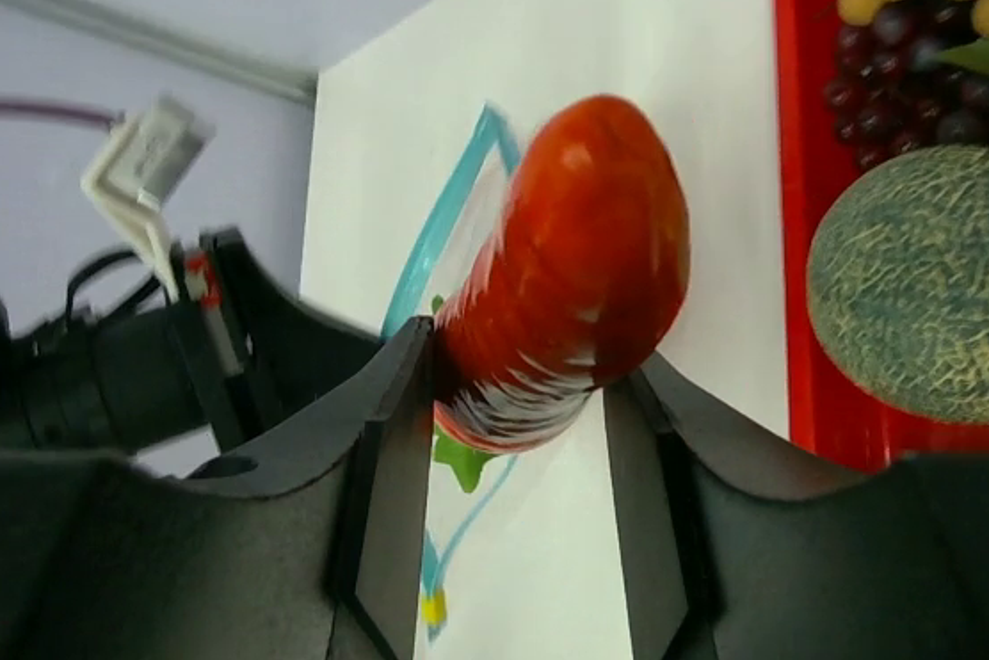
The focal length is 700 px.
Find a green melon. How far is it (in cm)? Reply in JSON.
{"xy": [957, 280], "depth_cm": 25.6}
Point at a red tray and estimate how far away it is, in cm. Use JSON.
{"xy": [804, 166], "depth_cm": 35.7}
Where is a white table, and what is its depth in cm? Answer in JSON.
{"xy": [664, 8], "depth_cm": 54.1}
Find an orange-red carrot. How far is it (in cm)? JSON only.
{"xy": [575, 257], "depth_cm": 8.0}
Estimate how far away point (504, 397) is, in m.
0.12
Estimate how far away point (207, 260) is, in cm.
26.6
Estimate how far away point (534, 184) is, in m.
0.08
